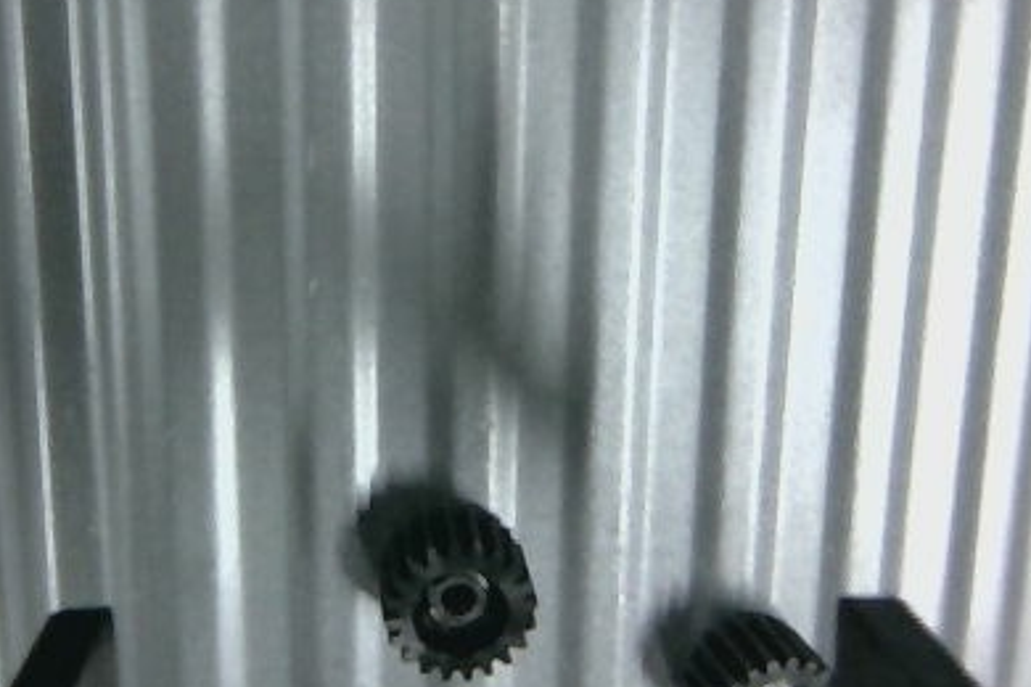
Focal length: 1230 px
[request] depth from camera for the metal tray @ column 627, row 101
(in inches) Just the number.
[reply] 6.8
[request] Work out how far the small black toothed bearing gear @ column 458, row 595 is from the camera's viewpoint. (in inches) Just the number.
[reply] 7.1
[request] Would you mind estimating how wide the small black toothed bearing gear @ column 458, row 595 is in inches? Just the number.
[reply] 0.8
